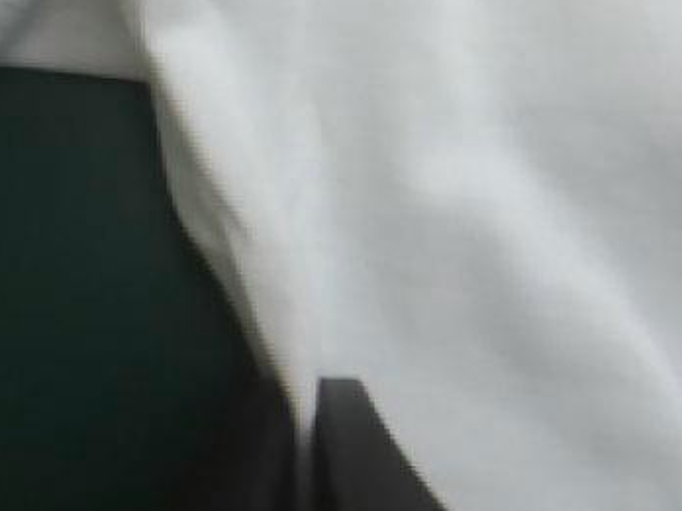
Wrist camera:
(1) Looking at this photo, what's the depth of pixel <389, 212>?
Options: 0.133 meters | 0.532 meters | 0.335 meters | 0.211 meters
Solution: 0.133 meters
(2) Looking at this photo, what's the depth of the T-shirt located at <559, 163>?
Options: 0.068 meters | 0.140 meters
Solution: 0.140 meters
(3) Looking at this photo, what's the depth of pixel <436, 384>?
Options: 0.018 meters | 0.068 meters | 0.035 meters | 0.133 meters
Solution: 0.133 meters
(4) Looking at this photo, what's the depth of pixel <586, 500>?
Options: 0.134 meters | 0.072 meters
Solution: 0.134 meters
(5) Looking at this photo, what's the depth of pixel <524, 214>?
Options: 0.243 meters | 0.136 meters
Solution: 0.136 meters
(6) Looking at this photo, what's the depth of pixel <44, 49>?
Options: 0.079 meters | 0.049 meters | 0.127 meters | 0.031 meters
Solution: 0.127 meters
